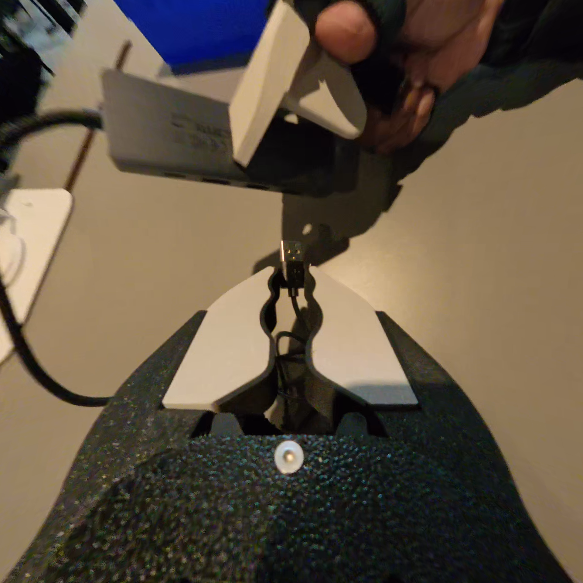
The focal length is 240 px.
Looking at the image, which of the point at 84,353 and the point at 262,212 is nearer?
the point at 262,212

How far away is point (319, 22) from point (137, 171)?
94 millimetres

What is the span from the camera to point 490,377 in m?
0.14

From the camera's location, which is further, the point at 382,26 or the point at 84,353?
the point at 84,353

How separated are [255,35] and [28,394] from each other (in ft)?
1.49

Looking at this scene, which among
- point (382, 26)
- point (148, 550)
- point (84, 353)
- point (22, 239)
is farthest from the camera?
point (22, 239)

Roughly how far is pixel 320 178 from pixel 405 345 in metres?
0.10

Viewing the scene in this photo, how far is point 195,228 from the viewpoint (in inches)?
9.62

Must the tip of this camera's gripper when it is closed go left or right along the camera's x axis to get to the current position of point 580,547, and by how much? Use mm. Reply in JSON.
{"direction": "right", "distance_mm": 140}

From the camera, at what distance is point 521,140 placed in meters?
0.17

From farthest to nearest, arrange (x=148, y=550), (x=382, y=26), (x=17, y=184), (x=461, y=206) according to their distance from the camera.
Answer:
(x=17, y=184), (x=461, y=206), (x=382, y=26), (x=148, y=550)

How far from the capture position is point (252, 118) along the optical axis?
0.333 feet

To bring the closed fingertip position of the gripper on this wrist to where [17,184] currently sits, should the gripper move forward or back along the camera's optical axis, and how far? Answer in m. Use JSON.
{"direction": "forward", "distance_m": 0.227}

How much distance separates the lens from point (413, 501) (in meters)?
0.04

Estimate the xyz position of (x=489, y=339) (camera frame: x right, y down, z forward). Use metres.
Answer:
(0.122, 0.030, 0.150)

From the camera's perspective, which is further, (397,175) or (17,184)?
(17,184)

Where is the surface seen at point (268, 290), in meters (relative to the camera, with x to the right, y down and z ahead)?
(-0.010, 0.000, 0.109)

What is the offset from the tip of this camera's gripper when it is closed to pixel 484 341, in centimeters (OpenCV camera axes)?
(11.9, 4.1, 0.7)

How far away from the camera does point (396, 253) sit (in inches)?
7.09

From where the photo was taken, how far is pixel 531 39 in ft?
0.49

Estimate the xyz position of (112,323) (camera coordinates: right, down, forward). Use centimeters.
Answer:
(-18.0, 3.2, 24.5)

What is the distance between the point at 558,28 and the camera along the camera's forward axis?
0.14 meters

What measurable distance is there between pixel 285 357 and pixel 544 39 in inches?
10.37

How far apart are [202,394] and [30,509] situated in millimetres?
309

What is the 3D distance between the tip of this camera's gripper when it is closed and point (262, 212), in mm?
106

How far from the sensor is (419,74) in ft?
0.48

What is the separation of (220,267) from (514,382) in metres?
0.22
